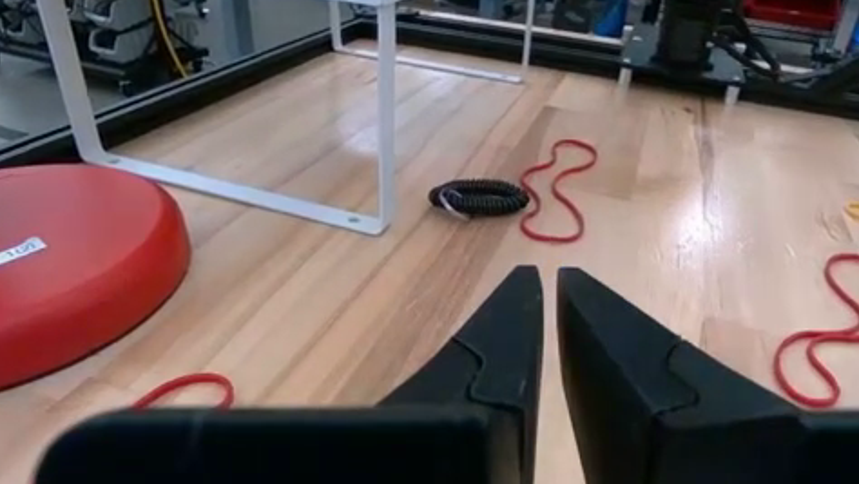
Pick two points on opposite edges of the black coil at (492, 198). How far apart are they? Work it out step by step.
True size ≈ 6.1 cm
Edge pixels: (428, 198), (528, 198)
Size in the image = 528 - 428 = 100 px
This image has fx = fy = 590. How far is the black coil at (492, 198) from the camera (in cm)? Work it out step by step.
Depth = focal length * true size / size in the image = 590 * 6.1 / 100 = 36.0 cm
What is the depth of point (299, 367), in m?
0.24
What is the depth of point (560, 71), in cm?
62.9
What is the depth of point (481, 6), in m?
2.24
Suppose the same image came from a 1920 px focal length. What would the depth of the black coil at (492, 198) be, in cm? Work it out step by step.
Depth = focal length * true size / size in the image = 1920 * 6.1 / 100 = 117.1 cm
